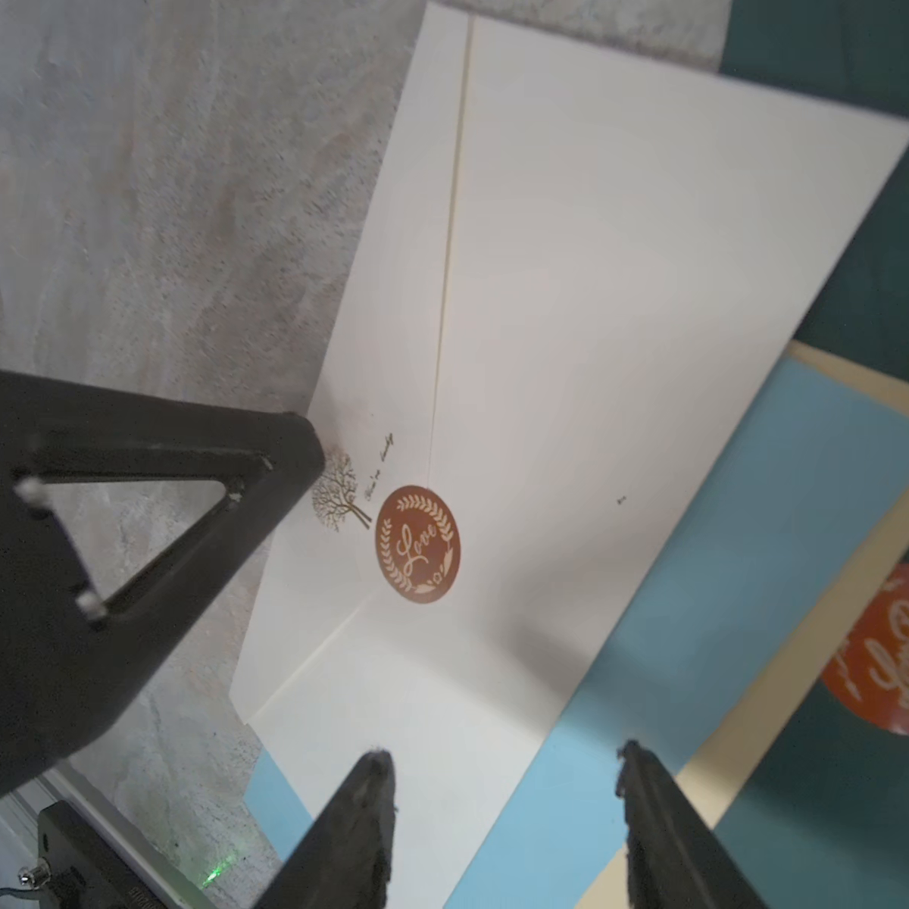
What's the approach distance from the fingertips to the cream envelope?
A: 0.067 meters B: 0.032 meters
A
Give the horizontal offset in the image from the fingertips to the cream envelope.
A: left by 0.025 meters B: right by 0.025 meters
B
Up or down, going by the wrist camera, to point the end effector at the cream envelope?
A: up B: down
A
